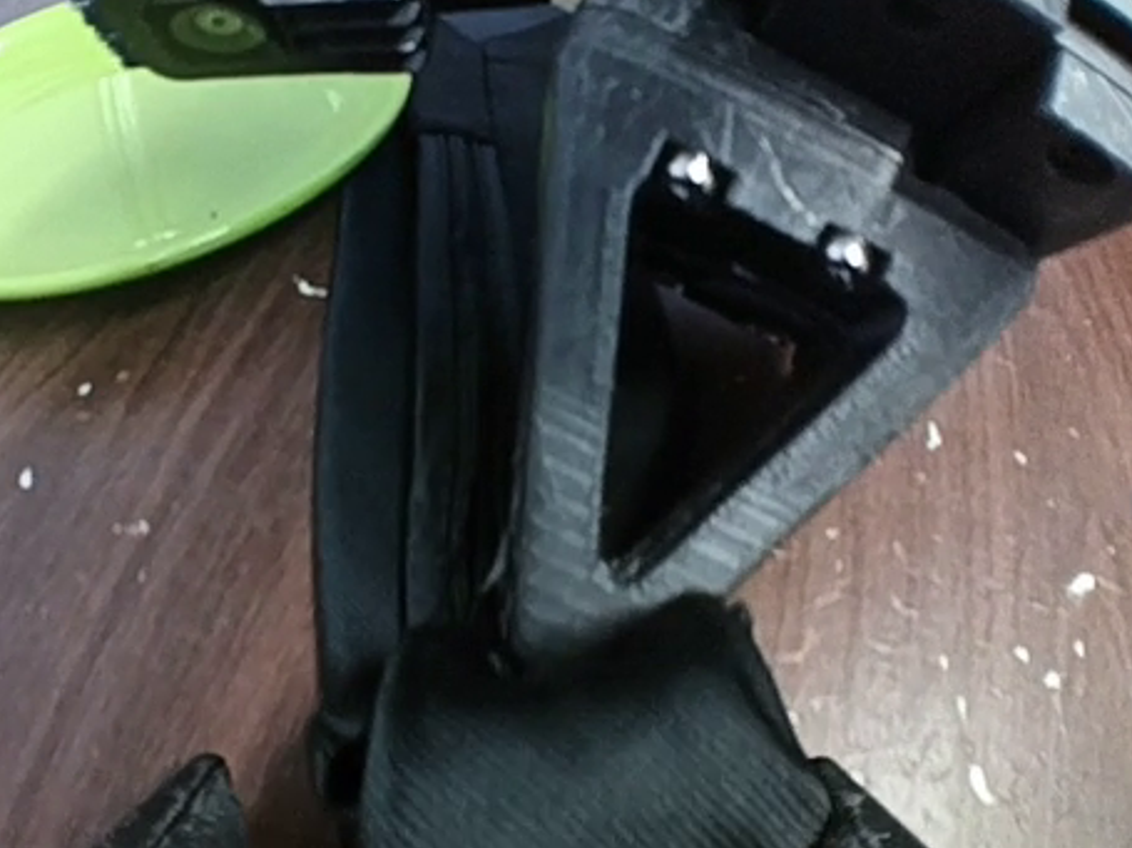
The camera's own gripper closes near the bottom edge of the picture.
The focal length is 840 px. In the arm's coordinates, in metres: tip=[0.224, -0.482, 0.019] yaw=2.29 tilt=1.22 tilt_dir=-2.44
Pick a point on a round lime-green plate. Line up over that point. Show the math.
Round lime-green plate: at (31, 170)
Going straight down, the gripper lands at: (512, 809)
Offset right in the image ≈ -0.126 m
Offset up in the image ≈ 0.142 m
Image right, in the arm's axes = (cos(yaw), sin(yaw)) = (cos(2.29), sin(2.29)) = (-0.659, 0.752)
Image up, in the arm's axes = (-sin(yaw), cos(yaw)) = (-0.752, -0.659)
Move = offset right × image right + offset up × image up = -0.126 × (-0.659, 0.752) + 0.142 × (-0.752, -0.659) = (-0.024, -0.188) m
New position = tip + move = (0.224, -0.482) + (-0.024, -0.188) = (0.200, -0.670) m
Length of the move = √((-0.024)² + (-0.188)²) = 0.190 m
Lined up to begin with (within 0.02 m)? 0.190 ≥ 0.02, so no
